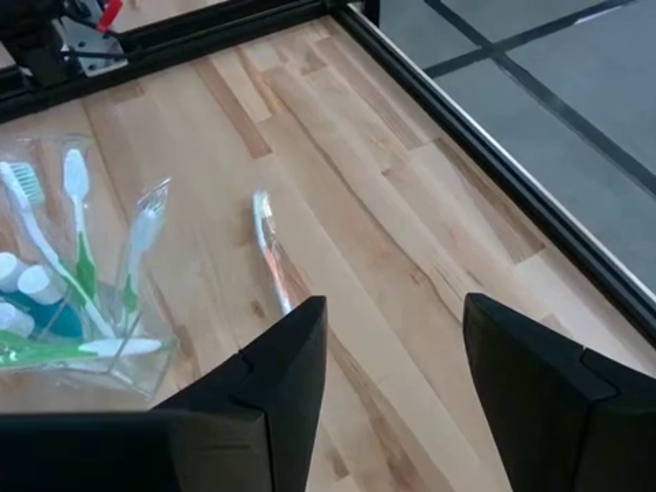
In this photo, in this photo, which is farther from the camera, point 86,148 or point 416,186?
point 86,148

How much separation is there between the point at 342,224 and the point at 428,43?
70.50 inches

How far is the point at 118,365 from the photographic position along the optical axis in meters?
0.374

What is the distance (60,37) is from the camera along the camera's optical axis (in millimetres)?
532

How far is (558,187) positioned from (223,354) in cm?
145.5

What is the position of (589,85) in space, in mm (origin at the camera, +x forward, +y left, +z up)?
(1766, -1088, 668)

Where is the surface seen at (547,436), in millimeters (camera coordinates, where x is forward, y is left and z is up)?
(72, -37, -32)

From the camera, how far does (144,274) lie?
16.77 inches

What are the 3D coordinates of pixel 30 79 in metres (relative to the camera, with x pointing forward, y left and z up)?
(0.547, 0.349, 0.196)

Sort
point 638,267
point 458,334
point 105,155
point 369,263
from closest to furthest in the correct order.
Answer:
point 458,334
point 369,263
point 105,155
point 638,267

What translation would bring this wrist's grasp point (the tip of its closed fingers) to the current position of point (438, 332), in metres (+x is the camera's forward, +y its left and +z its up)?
(0.272, -0.077, -0.057)

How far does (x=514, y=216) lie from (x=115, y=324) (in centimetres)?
36.6

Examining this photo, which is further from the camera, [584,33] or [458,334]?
[584,33]

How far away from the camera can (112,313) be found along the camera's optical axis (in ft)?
1.089

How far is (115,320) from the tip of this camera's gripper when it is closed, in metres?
0.281

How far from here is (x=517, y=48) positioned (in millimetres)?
1901

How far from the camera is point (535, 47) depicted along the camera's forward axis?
1.904 metres

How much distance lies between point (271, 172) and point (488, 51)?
1795 millimetres

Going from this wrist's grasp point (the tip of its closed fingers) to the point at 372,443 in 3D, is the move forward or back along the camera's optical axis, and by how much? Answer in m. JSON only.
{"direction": "forward", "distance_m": 0.230}

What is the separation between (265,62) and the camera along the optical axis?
22.92 inches

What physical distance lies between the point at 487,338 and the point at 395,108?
1.549ft

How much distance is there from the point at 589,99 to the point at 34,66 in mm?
1884

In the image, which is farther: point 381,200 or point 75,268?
point 381,200

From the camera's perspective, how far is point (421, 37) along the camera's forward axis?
6.440ft

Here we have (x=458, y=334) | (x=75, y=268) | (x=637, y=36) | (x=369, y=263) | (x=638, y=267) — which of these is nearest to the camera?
(x=75, y=268)

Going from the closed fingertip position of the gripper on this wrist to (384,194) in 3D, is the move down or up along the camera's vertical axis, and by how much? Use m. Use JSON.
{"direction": "up", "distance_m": 0.071}

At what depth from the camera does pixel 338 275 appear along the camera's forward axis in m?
0.415
